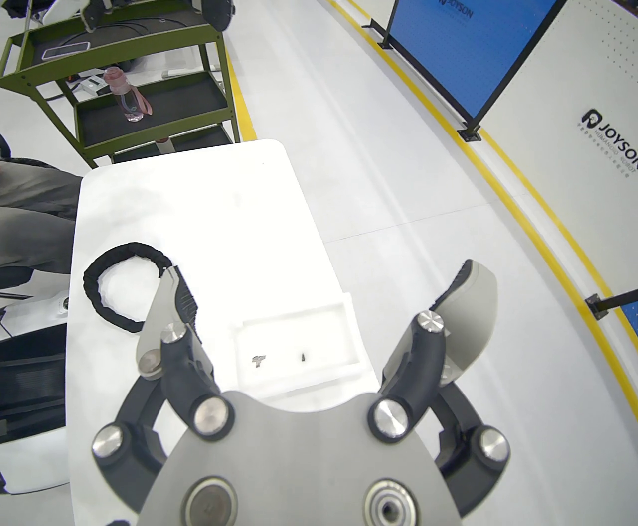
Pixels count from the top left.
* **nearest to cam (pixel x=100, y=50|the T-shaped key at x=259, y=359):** The T-shaped key at x=259, y=359
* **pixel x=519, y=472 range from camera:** 902 millimeters
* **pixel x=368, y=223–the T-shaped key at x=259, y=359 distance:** 1092 millimeters
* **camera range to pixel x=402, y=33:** 2108 millimeters
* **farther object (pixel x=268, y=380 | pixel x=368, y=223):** Pixel x=368, y=223
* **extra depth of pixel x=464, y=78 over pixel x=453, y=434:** 1667 millimeters
